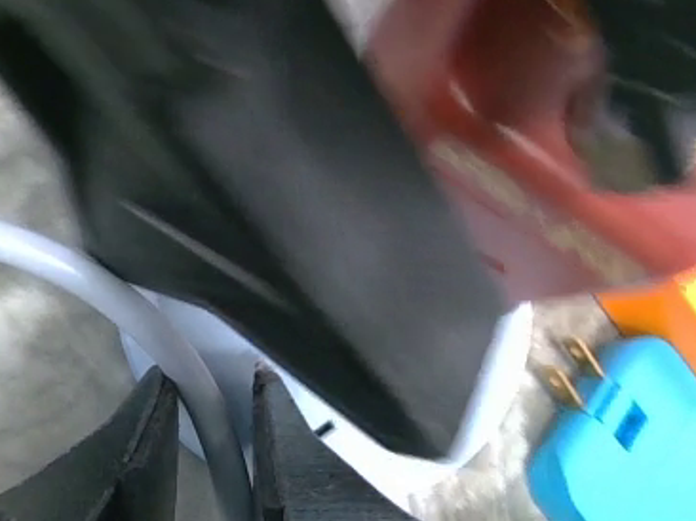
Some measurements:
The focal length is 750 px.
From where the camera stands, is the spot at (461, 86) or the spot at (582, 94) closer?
the spot at (582, 94)

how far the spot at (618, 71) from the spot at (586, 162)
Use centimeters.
1.4 cm

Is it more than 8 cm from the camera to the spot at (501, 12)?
yes

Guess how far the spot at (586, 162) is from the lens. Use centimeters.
8.4 cm

